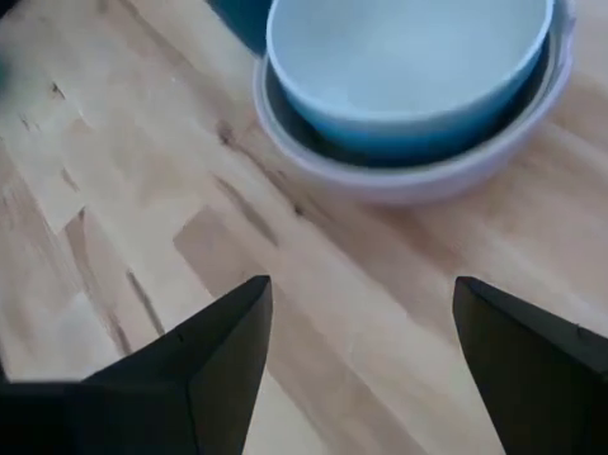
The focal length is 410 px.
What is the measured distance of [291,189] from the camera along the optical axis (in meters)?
0.337

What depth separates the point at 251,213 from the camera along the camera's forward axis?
0.343 meters

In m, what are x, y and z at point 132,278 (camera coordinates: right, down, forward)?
(-0.148, 0.044, 0.364)

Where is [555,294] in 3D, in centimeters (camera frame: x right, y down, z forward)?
(15.6, 4.2, 24.4)

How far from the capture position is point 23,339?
1.261 ft

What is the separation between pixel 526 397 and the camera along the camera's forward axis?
2.86 inches

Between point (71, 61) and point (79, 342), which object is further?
point (71, 61)

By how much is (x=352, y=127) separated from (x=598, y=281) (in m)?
0.180

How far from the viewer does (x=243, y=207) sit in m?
0.348

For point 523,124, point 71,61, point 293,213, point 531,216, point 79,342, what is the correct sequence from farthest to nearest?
1. point 71,61
2. point 79,342
3. point 293,213
4. point 531,216
5. point 523,124

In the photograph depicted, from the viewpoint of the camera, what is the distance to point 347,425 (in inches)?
10.39

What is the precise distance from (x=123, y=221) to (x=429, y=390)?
301 millimetres

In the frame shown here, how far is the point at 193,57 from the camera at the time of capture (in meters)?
0.432

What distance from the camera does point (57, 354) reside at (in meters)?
0.365

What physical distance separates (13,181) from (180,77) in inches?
8.66

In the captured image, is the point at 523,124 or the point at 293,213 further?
the point at 293,213
